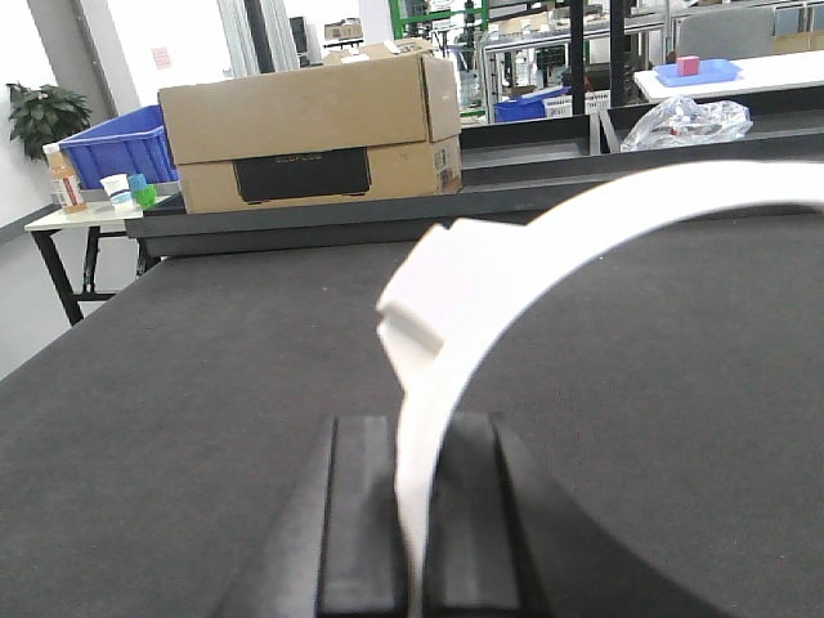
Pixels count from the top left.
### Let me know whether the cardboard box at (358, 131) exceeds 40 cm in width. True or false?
false

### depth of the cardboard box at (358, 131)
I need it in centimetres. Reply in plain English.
The range from the camera to the cardboard box at (358, 131) is 100.9 cm.

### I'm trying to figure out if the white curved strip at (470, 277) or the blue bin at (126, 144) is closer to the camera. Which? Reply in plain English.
Between the white curved strip at (470, 277) and the blue bin at (126, 144), the one more in the foreground is the white curved strip.

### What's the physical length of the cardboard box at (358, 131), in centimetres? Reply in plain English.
A ruler laid along the cardboard box at (358, 131) would read about 49.0 cm.

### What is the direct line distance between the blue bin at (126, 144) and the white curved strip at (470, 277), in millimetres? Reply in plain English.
As the crow flies, the blue bin at (126, 144) to the white curved strip at (470, 277) is 1834 mm.

